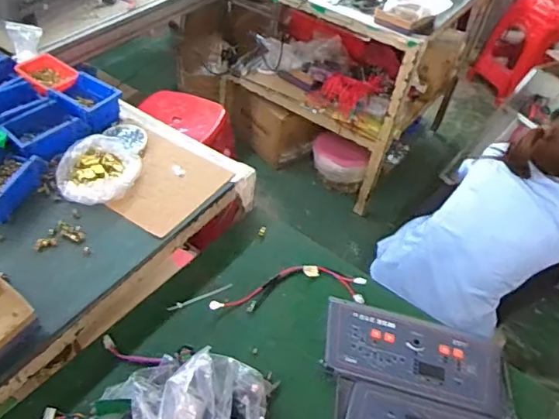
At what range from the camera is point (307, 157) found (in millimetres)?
2369

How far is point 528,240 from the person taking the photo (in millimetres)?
1422

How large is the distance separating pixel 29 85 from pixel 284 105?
118.8cm

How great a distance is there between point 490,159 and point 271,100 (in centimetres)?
97.9

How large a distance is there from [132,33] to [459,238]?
134.0 cm

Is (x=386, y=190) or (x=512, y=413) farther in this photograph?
(x=386, y=190)

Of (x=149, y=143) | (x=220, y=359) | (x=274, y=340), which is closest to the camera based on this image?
(x=220, y=359)

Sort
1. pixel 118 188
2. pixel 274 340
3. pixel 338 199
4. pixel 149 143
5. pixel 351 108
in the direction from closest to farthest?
pixel 274 340
pixel 118 188
pixel 149 143
pixel 351 108
pixel 338 199

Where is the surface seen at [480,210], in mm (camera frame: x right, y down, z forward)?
(542, 3, 1469)

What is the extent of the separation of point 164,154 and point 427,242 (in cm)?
83.0

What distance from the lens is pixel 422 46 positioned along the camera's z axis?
171.1cm

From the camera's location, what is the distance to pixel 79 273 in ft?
2.892

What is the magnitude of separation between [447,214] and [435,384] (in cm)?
74.3

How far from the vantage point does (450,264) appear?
1.486 metres

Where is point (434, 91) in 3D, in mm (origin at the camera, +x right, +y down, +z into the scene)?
(651, -503, 2276)

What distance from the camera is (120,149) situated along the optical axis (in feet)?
3.547

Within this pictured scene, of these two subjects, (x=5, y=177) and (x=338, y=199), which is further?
(x=338, y=199)

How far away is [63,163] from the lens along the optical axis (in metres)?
1.031

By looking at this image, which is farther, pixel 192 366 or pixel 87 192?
pixel 87 192

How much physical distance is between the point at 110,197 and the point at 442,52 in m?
1.654

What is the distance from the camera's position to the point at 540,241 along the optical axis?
141.8 cm

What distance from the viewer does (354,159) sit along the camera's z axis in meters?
2.260

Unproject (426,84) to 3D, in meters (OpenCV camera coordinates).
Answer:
(0.598, -0.515, 2.208)
